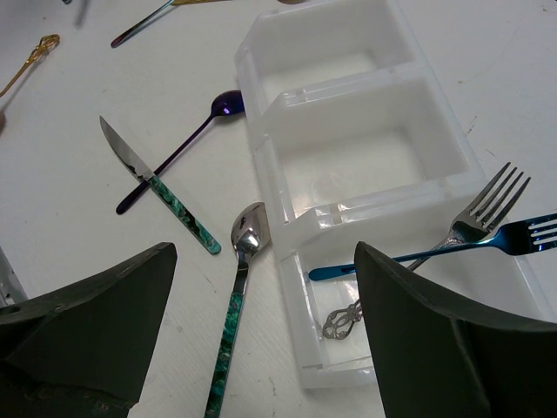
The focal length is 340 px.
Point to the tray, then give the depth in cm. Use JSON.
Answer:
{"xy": [348, 78], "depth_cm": 31.5}

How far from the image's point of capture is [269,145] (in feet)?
1.11

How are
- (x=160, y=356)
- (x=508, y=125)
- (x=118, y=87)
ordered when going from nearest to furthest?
(x=160, y=356) → (x=508, y=125) → (x=118, y=87)

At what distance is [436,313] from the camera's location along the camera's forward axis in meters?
0.08

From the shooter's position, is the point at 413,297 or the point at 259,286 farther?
the point at 259,286

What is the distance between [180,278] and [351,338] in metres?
0.18

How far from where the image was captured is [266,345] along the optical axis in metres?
0.31

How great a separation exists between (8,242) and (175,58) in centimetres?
30.4

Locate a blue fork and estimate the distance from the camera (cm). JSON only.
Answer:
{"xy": [418, 256], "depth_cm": 27.5}

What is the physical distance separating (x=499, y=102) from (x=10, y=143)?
1.968ft

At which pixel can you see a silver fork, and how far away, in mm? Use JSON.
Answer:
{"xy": [474, 219], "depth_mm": 259}

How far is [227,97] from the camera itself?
0.41 meters

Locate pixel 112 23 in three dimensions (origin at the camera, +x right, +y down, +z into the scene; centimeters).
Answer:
(-24.5, -28.0, 49.7)

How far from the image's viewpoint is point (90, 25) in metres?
0.50

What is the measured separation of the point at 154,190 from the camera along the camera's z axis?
0.38 m

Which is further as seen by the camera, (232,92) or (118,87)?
(118,87)

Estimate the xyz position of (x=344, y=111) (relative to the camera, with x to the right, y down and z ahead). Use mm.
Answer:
(63, -99, 328)

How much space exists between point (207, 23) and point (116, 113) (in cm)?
18.0

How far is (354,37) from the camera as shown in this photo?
397 mm

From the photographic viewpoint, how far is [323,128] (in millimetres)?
346
